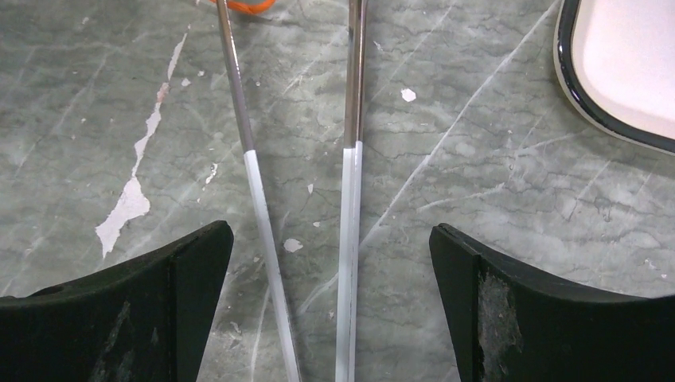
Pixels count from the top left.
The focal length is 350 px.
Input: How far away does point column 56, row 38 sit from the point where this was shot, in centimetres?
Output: 16.9 centimetres
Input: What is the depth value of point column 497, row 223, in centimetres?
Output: 17.3 centimetres
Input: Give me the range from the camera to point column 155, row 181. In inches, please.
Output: 6.5 inches
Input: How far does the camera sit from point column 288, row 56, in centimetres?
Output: 17.4 centimetres
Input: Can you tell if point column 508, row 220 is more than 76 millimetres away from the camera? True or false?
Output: True
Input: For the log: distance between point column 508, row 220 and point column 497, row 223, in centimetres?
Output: 0.6 centimetres
